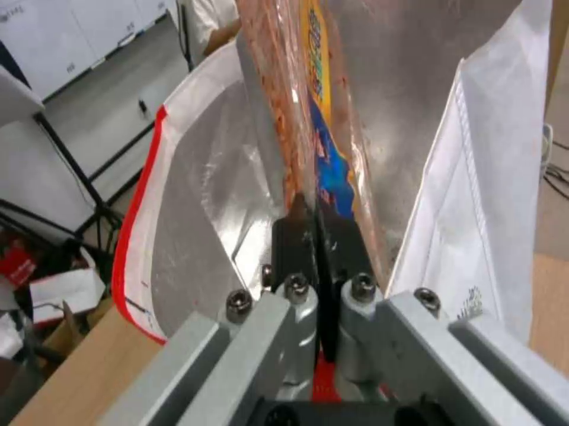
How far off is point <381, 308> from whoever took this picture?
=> 8.7 centimetres
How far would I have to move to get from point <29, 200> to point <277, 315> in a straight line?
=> 295.8 centimetres
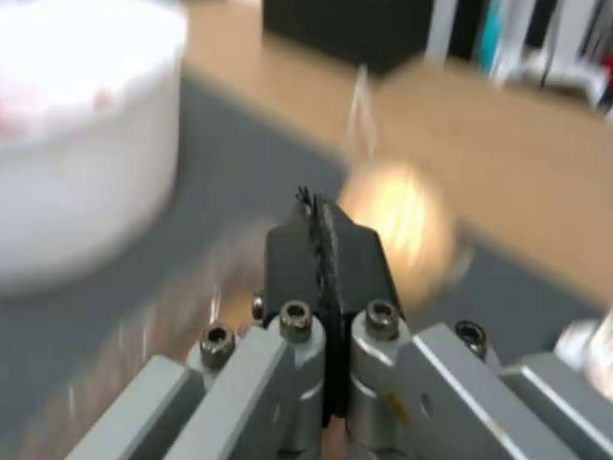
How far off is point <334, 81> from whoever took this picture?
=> 47.6 centimetres
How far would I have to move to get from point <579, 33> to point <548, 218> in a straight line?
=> 143.7 centimetres
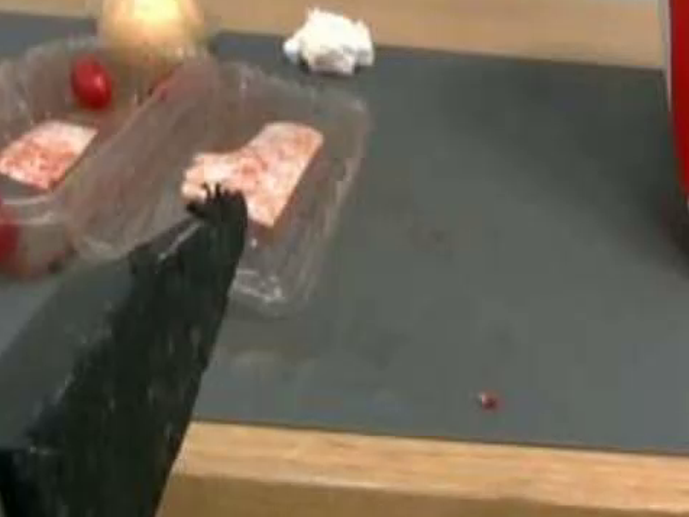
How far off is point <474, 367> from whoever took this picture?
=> 29.4 centimetres
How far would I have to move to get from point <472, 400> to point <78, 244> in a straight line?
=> 18.9 centimetres
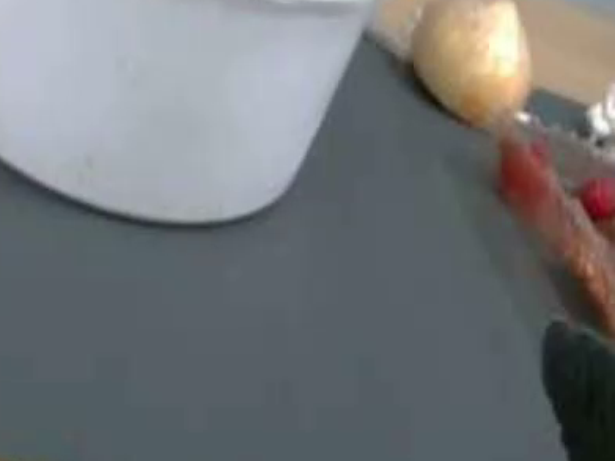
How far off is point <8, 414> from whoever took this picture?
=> 22.4 centimetres
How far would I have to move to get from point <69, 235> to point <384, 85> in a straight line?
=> 27.1 centimetres
